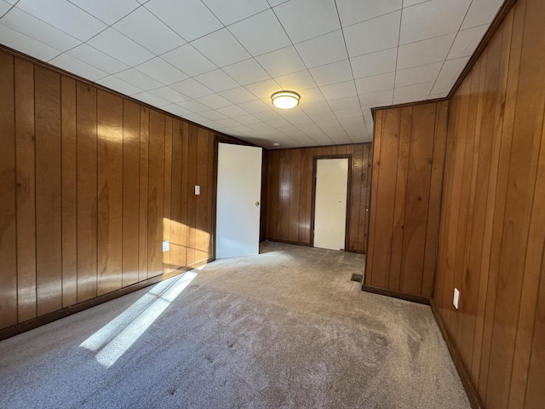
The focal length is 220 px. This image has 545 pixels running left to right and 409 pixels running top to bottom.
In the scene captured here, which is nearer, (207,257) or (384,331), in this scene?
(384,331)

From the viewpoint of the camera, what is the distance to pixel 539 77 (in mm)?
862

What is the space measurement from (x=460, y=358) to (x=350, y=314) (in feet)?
2.69

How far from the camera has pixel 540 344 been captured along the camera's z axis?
2.53 feet

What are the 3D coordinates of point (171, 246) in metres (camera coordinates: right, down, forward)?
(-1.38, 0.58, 2.95)

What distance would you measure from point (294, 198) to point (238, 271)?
7.41 feet

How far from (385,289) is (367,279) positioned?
211 millimetres

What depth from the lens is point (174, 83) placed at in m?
2.02

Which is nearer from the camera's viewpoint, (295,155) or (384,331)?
(384,331)

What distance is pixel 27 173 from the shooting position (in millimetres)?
1701

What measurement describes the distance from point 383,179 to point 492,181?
133 centimetres

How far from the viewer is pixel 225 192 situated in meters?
3.76

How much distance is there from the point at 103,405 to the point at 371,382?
5.00ft

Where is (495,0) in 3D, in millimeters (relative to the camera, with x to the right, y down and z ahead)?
(1123, -1029, 1088)

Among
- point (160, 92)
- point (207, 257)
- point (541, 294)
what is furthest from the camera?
point (207, 257)

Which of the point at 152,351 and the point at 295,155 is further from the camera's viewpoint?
the point at 295,155

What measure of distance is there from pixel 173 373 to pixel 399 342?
166 centimetres

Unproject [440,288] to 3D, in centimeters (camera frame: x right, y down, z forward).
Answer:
(158, 79, 203)

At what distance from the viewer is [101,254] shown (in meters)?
2.19

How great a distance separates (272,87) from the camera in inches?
80.6

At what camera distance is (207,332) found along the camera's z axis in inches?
69.7

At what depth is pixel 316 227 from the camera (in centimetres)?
468

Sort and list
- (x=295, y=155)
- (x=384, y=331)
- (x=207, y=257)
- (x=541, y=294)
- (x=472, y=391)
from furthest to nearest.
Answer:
(x=295, y=155) > (x=207, y=257) > (x=384, y=331) > (x=472, y=391) > (x=541, y=294)
